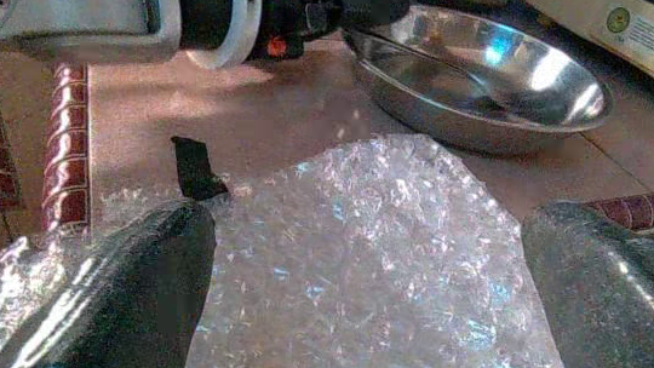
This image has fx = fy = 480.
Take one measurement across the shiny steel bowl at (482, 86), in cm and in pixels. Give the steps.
Real span ≈ 15.0 cm
Opposite edges: (346, 41), (599, 125)
Apparent span = √((599 - 346)² + (125 - 41)²) = 267 px
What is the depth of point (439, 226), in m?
0.157
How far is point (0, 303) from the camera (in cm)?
12.9
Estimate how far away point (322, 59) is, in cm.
31.8
